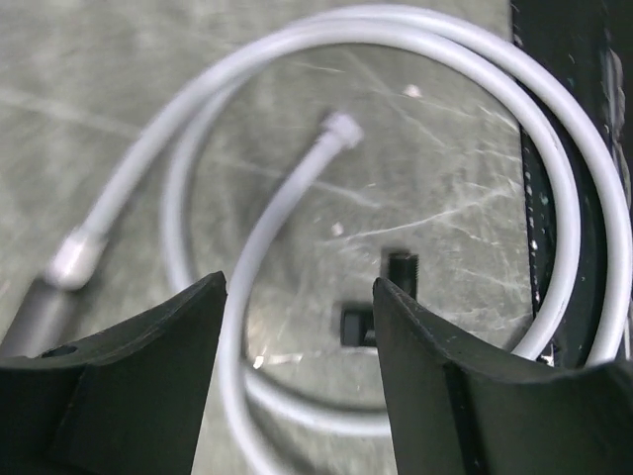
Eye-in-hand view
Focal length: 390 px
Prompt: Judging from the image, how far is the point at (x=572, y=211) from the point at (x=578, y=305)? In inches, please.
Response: About 2.7 inches

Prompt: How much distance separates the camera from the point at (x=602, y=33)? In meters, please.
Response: About 0.264 meters

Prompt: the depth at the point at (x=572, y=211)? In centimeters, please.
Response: About 26.0 centimeters

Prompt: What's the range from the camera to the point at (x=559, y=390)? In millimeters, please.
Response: About 41 millimeters

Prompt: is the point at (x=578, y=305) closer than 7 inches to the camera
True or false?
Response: False

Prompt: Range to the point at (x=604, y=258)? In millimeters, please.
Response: About 274 millimeters

